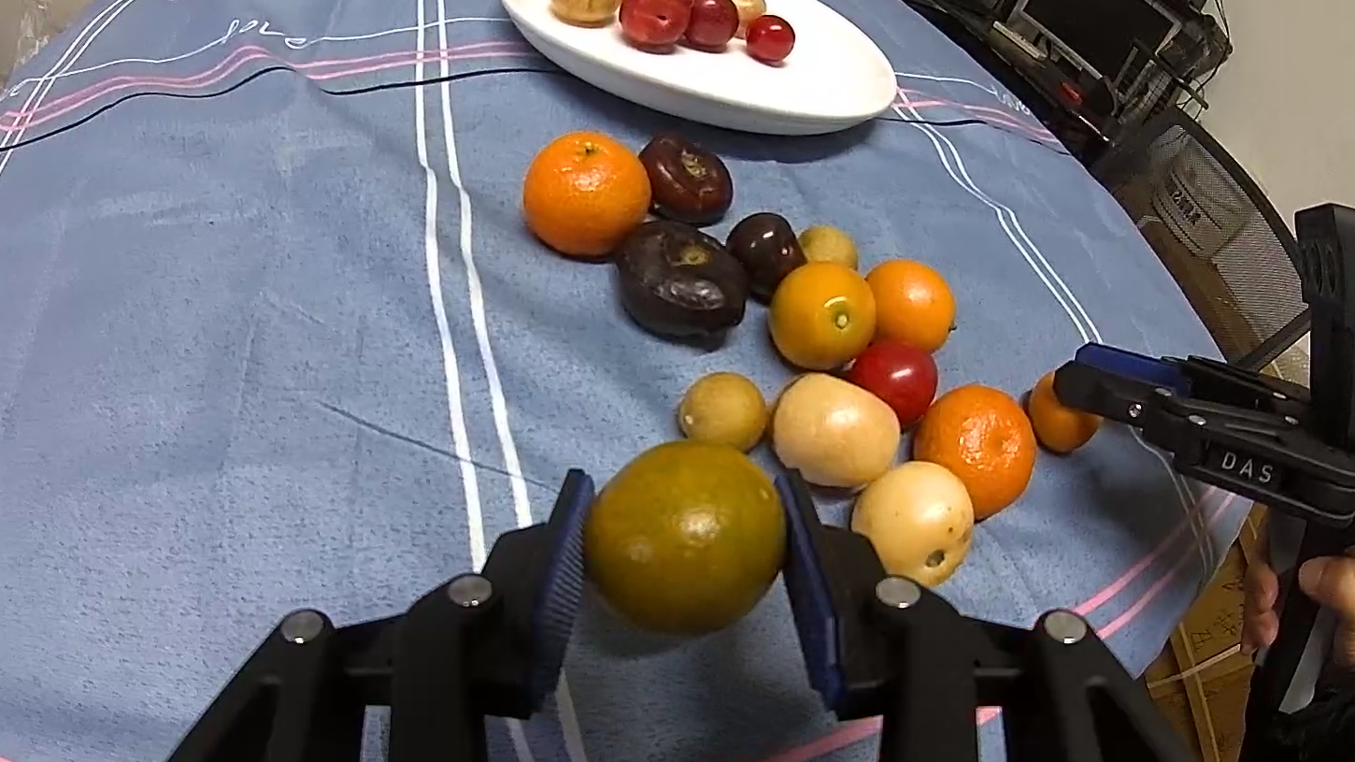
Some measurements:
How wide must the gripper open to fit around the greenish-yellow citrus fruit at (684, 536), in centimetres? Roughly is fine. around 4 cm
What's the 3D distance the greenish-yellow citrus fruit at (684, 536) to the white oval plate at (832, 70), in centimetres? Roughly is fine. around 36 cm
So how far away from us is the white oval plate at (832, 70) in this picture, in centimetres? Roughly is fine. around 36 cm
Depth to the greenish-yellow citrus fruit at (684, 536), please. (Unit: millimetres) around 91 mm
